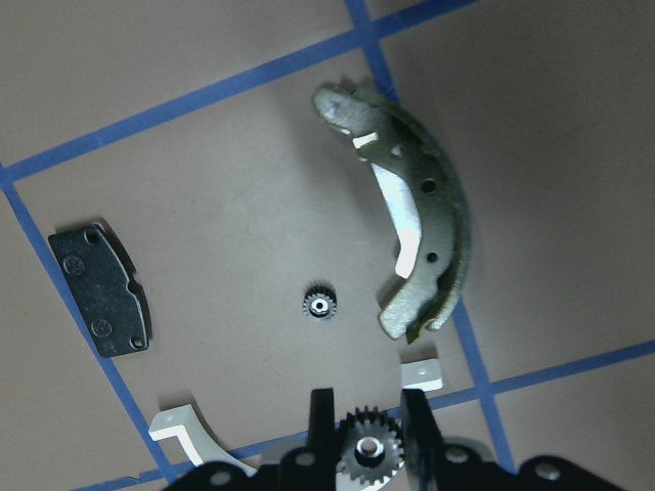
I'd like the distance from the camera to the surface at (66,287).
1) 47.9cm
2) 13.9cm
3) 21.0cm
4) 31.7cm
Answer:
4
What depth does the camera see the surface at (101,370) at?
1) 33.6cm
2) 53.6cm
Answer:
1
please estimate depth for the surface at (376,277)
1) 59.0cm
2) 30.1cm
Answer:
2
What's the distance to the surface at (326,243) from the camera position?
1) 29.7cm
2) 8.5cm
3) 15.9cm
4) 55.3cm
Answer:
1
